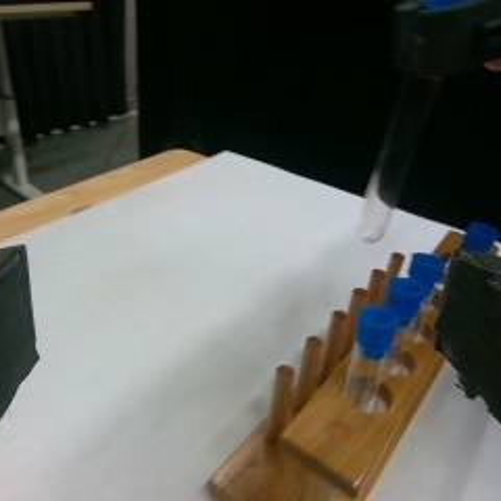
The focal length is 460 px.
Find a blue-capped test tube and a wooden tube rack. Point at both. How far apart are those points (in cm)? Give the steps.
Blue-capped test tube: at (378, 318), depth ≈ 19.5 cm
Wooden tube rack: at (314, 454), depth ≈ 18.1 cm
Gap across the image ≈ 6.1 cm
Depth gap = 19.5 - 18.1 = 1.4 cm
Total distance = sqrt(gap across the image^2 + depth gap^2) = sqrt(6.1^2 + 1.4^2) = 6.3 cm
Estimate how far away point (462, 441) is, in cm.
28.7
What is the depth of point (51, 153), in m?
2.33
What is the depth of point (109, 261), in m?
0.44
